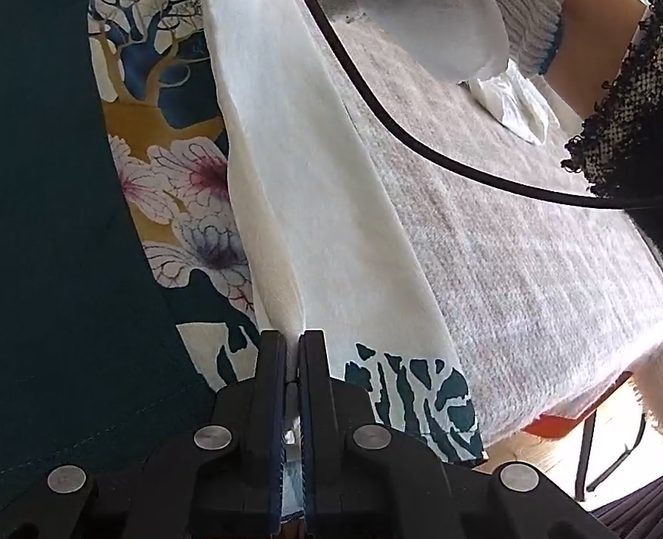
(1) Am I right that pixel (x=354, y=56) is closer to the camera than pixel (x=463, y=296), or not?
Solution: Nope
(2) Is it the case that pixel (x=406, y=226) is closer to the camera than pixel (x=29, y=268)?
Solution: Nope
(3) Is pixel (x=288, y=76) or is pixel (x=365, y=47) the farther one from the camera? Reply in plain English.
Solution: Probably pixel (x=365, y=47).
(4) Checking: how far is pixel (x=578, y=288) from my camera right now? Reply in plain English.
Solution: Roughly 34.7 cm.
